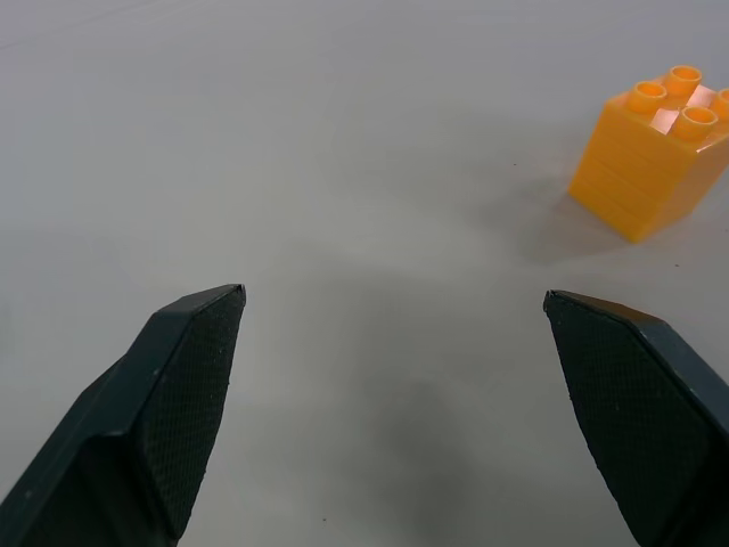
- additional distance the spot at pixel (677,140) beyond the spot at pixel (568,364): 43 mm
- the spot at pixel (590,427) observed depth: 80 mm
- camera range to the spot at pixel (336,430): 113 mm
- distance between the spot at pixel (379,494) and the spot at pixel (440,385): 31 mm
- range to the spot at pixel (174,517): 65 mm
